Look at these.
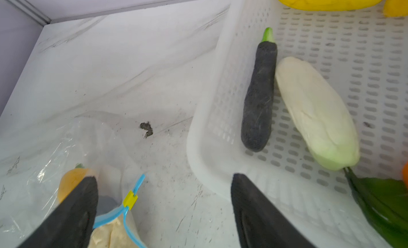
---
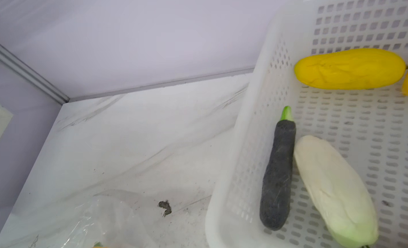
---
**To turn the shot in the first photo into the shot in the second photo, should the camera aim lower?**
No.

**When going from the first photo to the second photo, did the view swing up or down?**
Up.

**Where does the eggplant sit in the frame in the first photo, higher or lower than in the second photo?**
Higher.

